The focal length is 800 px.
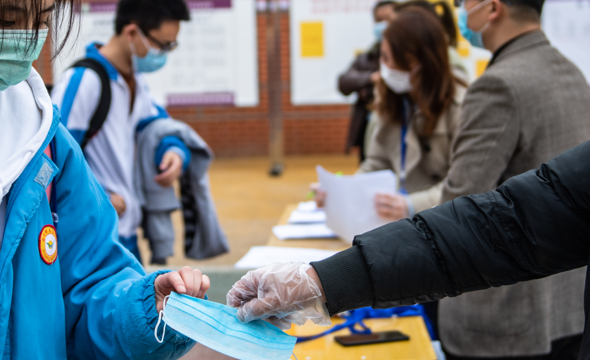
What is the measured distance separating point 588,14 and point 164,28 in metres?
5.78

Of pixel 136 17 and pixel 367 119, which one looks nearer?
pixel 136 17

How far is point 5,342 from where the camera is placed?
1.33 metres

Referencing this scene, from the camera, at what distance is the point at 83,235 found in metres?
1.56

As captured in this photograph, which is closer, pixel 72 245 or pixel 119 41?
pixel 72 245

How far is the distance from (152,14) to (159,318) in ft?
7.51

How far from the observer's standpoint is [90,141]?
10.7ft

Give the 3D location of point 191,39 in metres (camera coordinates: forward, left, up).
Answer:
(8.92, 1.16, 1.58)

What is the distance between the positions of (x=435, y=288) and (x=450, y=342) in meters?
1.08

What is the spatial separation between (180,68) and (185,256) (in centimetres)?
541

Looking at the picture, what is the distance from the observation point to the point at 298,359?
249 centimetres

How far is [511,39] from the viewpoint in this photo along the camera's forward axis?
273cm

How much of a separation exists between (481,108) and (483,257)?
1026mm

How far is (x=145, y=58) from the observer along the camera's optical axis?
348 centimetres

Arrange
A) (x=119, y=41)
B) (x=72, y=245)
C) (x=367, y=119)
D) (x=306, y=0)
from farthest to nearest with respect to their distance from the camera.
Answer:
(x=306, y=0), (x=367, y=119), (x=119, y=41), (x=72, y=245)

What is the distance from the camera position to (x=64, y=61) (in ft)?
6.96

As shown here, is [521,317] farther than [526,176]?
Yes

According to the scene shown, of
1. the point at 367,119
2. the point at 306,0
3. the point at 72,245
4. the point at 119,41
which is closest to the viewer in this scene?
the point at 72,245

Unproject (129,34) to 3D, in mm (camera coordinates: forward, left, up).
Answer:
(3444, 726, 635)

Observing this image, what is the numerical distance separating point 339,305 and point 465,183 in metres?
1.05

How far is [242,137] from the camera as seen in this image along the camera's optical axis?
36.3ft

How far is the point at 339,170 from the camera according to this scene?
9917mm

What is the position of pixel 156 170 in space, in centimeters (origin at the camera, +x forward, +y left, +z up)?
(356, 63, 4)
